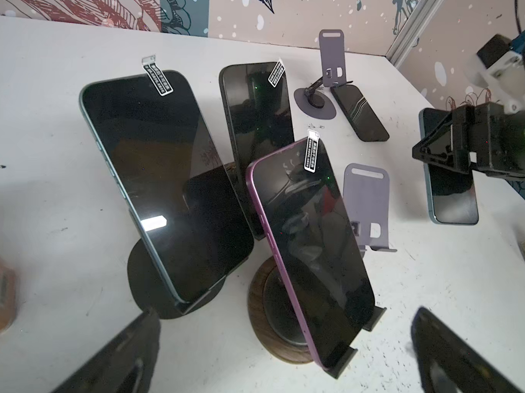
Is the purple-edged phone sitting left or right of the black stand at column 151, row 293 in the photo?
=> right
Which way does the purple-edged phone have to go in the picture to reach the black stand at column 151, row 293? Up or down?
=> down
